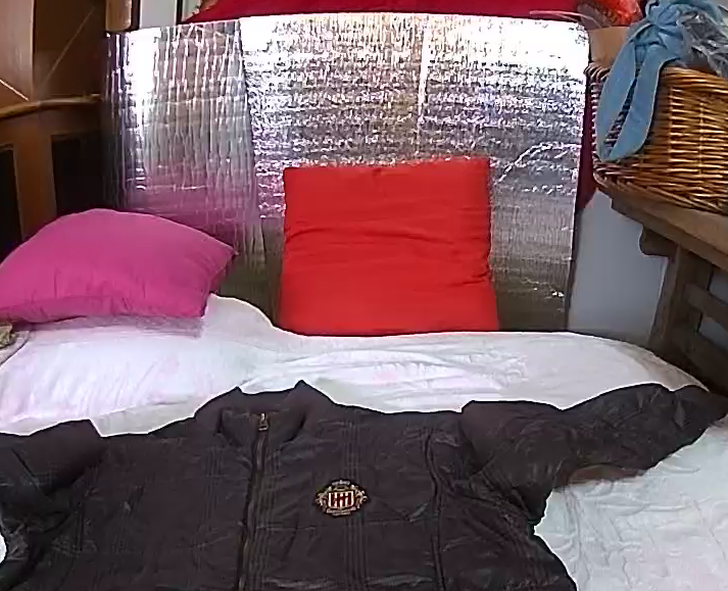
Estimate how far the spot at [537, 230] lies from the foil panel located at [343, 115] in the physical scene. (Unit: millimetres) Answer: Approximately 440 mm.
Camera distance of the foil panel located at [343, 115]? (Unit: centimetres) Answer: Maybe 117.2 cm.
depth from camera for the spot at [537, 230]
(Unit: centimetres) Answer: 120.9 cm or so.
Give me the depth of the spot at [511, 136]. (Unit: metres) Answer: That's 1.155 m.
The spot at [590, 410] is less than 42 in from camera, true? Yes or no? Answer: Yes.
